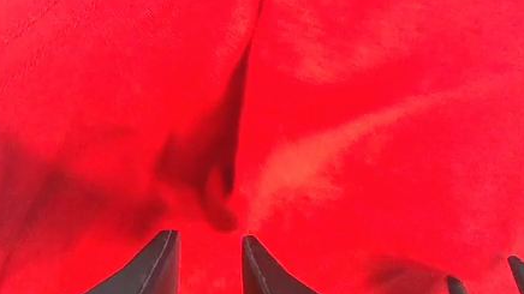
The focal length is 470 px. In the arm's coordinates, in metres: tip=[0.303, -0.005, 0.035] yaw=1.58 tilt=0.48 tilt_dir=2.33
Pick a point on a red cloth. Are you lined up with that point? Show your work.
Red cloth: at (352, 79)
Spot straight below the gripper: (188, 211)
Offset right in the image ≈ 0.054 m
Offset up in the image ≈ 0.043 m
Image right, in the arm's axes = (cos(yaw), sin(yaw)) = (cos(1.58), sin(1.58)) = (-0.009, 1.000)
Image up, in the arm's axes = (-sin(yaw), cos(yaw)) = (-1.000, -0.009)
Move = offset right * image right + offset up * image up = 0.054 * (-0.009, 1.000) + 0.043 * (-1.000, -0.009) = (-0.043, 0.054) m
Target = tip + move = (0.303, -0.005) + (-0.043, 0.054) = (0.260, 0.049) m
Distance to move = sqrt((-0.043)^2 + 0.054^2) = 0.069 m
Lined up (within 0.02 m)? 0.069 >= 0.02, so no
